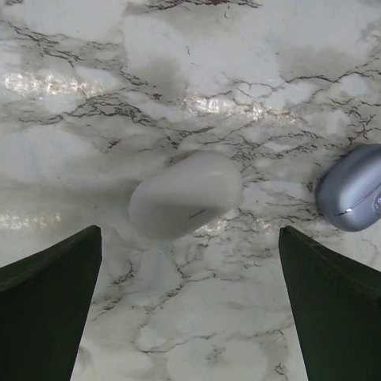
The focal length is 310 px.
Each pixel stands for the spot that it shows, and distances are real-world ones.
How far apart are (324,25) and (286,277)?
155 millimetres

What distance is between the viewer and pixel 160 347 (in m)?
0.22

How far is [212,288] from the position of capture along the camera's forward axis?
213 mm

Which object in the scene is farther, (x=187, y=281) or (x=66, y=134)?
(x=187, y=281)

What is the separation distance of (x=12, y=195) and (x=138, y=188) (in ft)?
0.23

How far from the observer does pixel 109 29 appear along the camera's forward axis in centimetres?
16.4

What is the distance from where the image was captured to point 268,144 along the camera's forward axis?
0.647ft

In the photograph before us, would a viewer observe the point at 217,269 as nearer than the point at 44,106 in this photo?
No

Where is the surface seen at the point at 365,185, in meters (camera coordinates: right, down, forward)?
(0.109, -0.003, 0.189)

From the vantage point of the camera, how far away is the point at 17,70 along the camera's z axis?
160mm

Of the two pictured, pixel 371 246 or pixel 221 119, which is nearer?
pixel 221 119

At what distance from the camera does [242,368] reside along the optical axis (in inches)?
9.27

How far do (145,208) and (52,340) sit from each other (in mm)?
81

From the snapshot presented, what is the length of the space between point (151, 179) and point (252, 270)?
0.10 metres

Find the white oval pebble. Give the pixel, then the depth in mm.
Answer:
[186,194], 168 mm

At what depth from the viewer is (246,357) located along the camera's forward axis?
234 millimetres

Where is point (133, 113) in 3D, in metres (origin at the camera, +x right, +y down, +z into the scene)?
(-0.032, -0.043, 0.176)

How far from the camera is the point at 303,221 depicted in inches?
8.51
